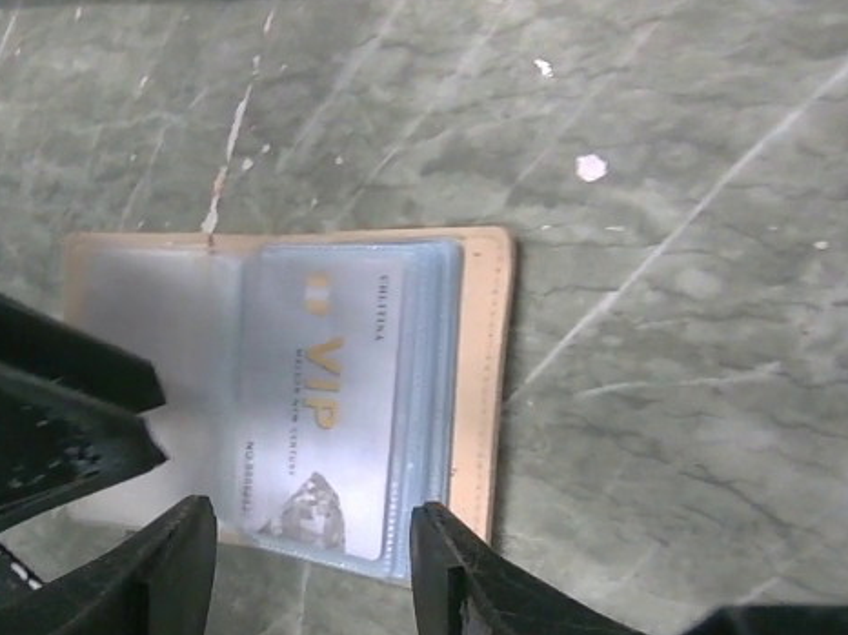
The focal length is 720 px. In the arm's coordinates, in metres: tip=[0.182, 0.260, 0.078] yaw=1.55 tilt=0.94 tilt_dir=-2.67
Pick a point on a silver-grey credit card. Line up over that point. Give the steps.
Silver-grey credit card: at (323, 304)
Going straight down, the gripper lands at: (441, 472)
Offset right in the image ~ -0.038 m
Offset up in the image ~ 0.047 m
Image right, in the arm's axes = (cos(yaw), sin(yaw)) = (cos(1.55), sin(1.55)) = (0.021, 1.000)
Image up, in the arm's axes = (-sin(yaw), cos(yaw)) = (-1.000, 0.021)
Move = offset right * image right + offset up * image up = -0.038 * (0.021, 1.000) + 0.047 * (-1.000, 0.021) = (-0.048, -0.037) m
Target = tip + move = (0.182, 0.260) + (-0.048, -0.037) = (0.134, 0.223) m
Distance to move = sqrt((-0.048)**2 + (-0.037)**2) = 0.061 m
Lined up to begin with (within 0.02 m)? 0.061 >= 0.02, so no
